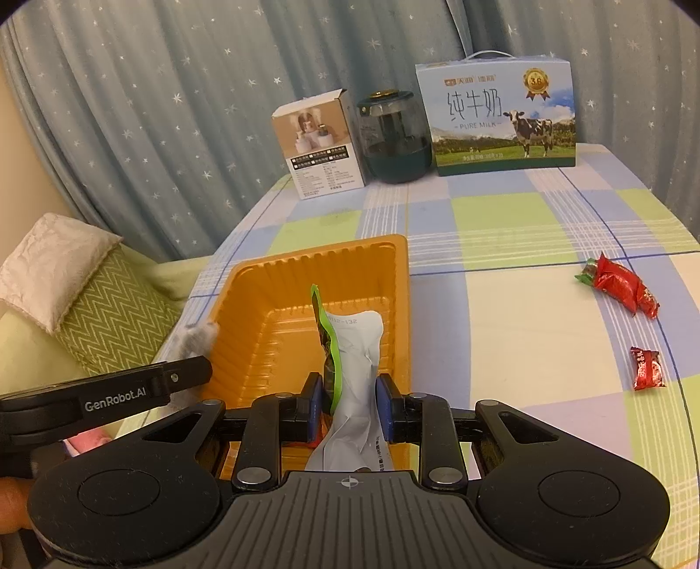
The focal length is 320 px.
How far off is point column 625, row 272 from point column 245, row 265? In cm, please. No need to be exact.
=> Around 44 cm
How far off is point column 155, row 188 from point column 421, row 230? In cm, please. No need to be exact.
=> Around 98 cm
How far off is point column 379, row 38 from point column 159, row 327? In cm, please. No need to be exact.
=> Around 110 cm
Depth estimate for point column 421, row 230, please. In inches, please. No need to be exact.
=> Around 18 in
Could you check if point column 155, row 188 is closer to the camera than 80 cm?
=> No
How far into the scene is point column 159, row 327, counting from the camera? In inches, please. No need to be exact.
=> Around 39 in
